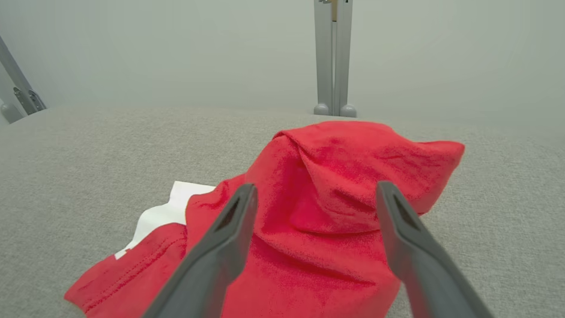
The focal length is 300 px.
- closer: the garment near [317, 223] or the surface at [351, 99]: the garment near [317, 223]
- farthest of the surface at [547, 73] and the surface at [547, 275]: the surface at [547, 73]
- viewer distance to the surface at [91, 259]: 26.4cm
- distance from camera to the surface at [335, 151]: 17.8cm
